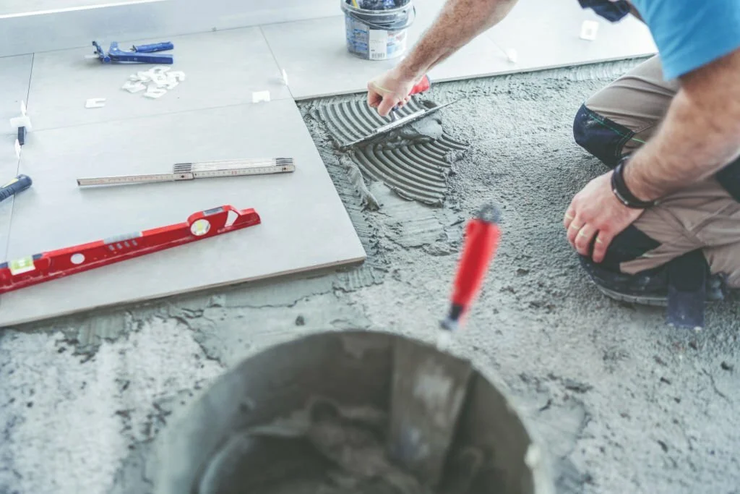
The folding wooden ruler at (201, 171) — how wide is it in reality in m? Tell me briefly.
About 0.03 m.

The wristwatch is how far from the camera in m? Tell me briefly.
Its depth is about 1.66 m.

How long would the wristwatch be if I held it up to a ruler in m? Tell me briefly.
Best guess, 0.08 m.

